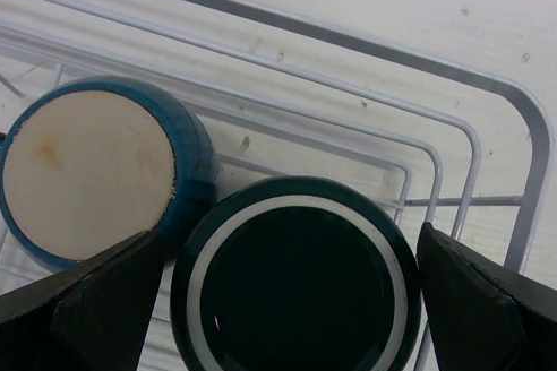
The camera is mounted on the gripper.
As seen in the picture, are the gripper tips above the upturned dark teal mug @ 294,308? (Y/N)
Y
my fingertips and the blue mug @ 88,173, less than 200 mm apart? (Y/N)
Y
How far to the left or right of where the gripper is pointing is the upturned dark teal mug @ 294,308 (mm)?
right 3 mm
